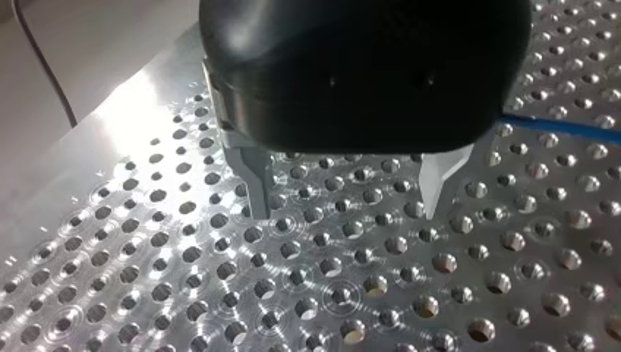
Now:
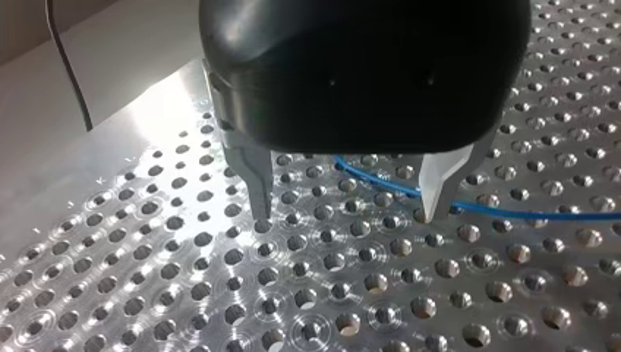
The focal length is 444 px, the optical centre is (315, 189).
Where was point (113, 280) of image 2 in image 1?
[135, 270]
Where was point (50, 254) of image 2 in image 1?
[63, 251]
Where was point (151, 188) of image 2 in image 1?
[155, 176]
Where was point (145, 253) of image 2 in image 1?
[163, 239]
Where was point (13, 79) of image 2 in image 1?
out of view
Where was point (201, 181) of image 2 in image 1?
[205, 164]
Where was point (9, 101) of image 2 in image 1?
out of view
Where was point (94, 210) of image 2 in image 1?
[100, 203]
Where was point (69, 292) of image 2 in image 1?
[92, 285]
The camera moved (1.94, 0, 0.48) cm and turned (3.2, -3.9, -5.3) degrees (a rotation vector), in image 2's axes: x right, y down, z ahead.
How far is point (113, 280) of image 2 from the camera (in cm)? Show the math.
In image 1: (135, 270)
Lens distortion: small
Corrected for the turn = (135, 270) rotated by (-3.2, 3.9, 5.3) degrees = (160, 278)
Shift in x = 160 - 113 = 47 px
Pixels from centre = 160 - 315 = -155 px
Depth = (focal length * move right - pixels from centre * move ahead) / shift = (444 * 1.94 - (-155) * 0.48) / 47 = (861.36 - (-74.4)) / 47 = 935.76 / 47 = 19.9 cm
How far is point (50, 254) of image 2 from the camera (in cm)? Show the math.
In image 1: (63, 251)
Lens distortion: small
Corrected for the turn = (63, 251) rotated by (-3.2, 3.9, 5.3) degrees = (94, 252)
Shift in x = 94 - 50 = 44 px
Pixels from centre = 94 - 315 = -221 px
Depth = (focal length * move right - pixels from centre * move ahead) / shift = (444 * 1.94 - (-221) * 0.48) / 44 = (861.36 - (-106.08)) / 44 = 967.44 / 44 = 22.0 cm
